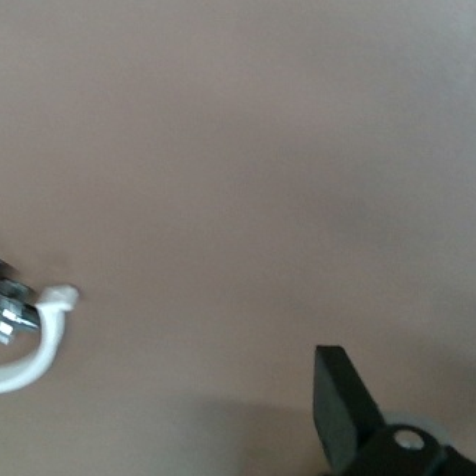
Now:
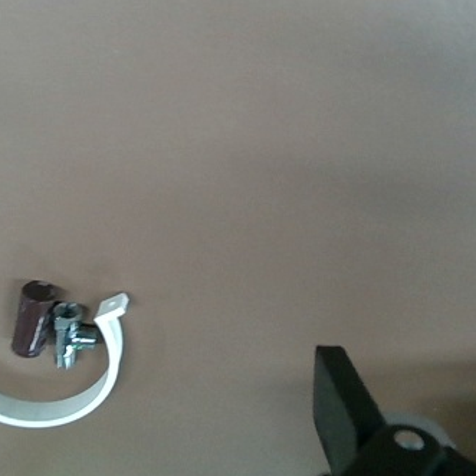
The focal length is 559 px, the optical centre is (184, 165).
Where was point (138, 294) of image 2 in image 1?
[86, 289]
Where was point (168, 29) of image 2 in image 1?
[177, 52]
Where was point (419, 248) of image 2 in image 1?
[359, 307]
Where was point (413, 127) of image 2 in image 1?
[384, 199]
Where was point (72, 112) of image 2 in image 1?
[62, 107]
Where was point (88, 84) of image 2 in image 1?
[85, 84]
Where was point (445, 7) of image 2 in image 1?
[443, 98]
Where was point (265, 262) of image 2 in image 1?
[214, 288]
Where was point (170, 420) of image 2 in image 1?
[88, 408]
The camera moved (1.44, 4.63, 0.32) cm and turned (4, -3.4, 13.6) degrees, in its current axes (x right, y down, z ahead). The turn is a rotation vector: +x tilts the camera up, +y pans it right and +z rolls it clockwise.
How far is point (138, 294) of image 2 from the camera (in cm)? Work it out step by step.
Match in image 1: (86, 289)
Lens distortion: small
With the camera's turn undone = (86, 289) rotated by (-4, 3.4, -13.6) degrees = (155, 345)
Shift in y = 345 - 294 = 51 px
Pixels from centre = 345 - 165 = 180 px
Depth = (focal length * move down - pixels from centre * move ahead) / shift = (559 * 4.63 - 180 * 0.32) / 51 = (2588.17 - 57.6) / 51 = 2530.57 / 51 = 49.6 cm
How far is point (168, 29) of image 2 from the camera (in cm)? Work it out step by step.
Match in image 1: (177, 52)
Lens distortion: small
With the camera's turn undone = (177, 52) rotated by (-4, 3.4, -13.6) degrees = (188, 93)
Shift in y = 93 - 29 = 64 px
Pixels from centre = 93 - 165 = -72 px
Depth = (focal length * move down - pixels from centre * move ahead) / shift = (559 * 4.63 - (-72) * 0.32) / 64 = (2588.17 - (-23.04)) / 64 = 2611.21 / 64 = 40.8 cm
